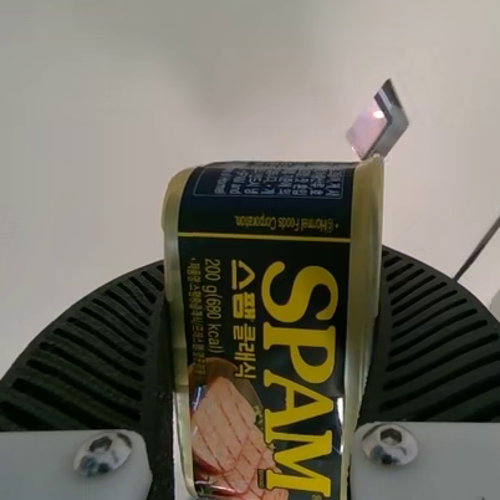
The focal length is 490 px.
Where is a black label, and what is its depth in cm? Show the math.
Position in the image: (245, 251)
Endpoints: (185, 330), (345, 337)
Size in the image = sqrt((345 - 185)^2 + (337 - 330)^2) = 160 px
True size: about 3.6 cm
Depth = focal length * true size / size in the image = 490 * 3.6 / 160 = 11.0 cm
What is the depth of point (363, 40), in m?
0.302
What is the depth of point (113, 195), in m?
0.239
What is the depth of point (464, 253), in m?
0.673
